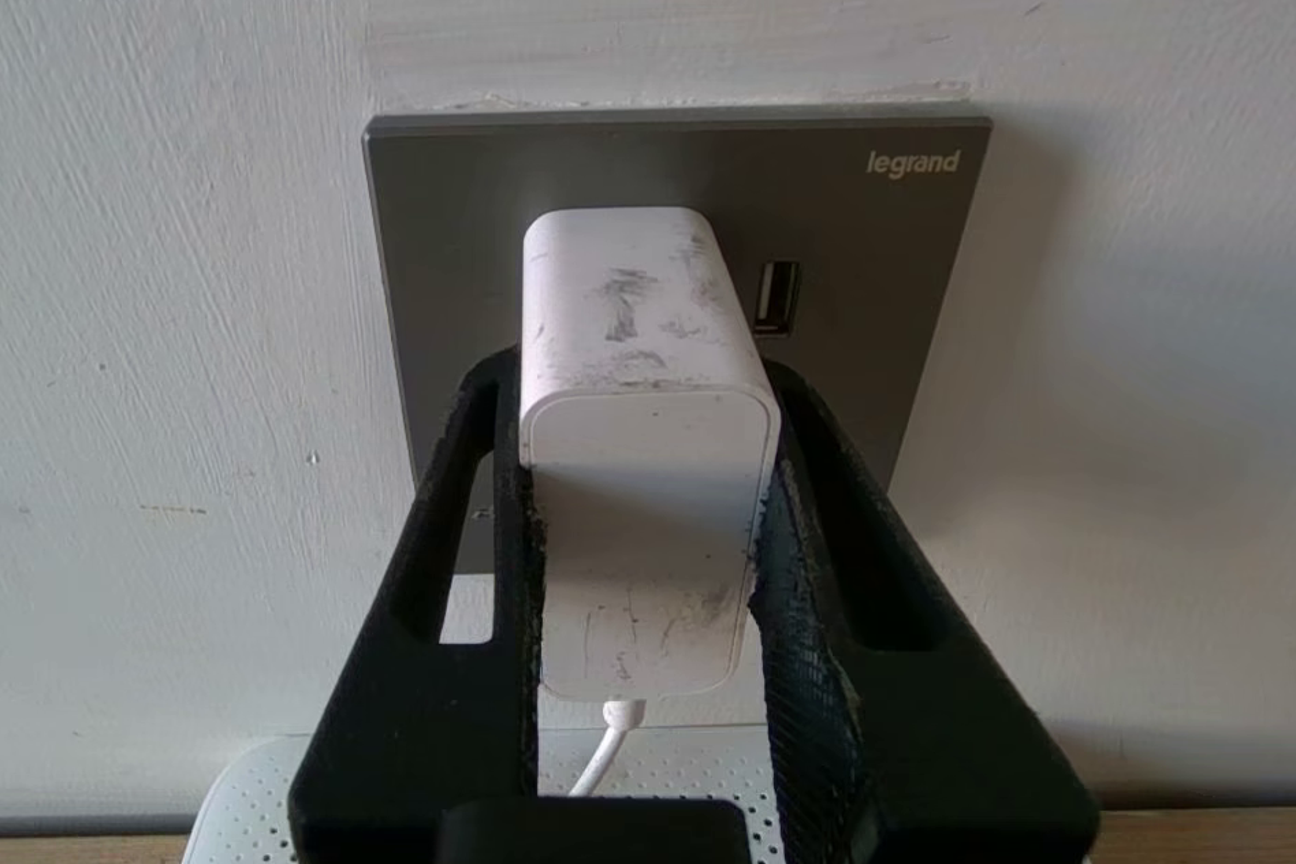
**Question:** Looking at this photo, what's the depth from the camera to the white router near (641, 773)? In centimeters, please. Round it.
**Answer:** 21 cm

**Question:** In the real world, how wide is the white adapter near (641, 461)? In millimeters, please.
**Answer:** 30 mm

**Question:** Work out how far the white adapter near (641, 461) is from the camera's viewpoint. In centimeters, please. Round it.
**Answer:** 10 cm

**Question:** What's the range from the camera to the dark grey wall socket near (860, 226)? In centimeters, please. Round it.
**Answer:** 14 cm

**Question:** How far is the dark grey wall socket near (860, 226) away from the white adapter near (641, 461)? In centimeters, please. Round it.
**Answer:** 6 cm

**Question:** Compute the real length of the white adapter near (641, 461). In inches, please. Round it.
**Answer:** 3 in

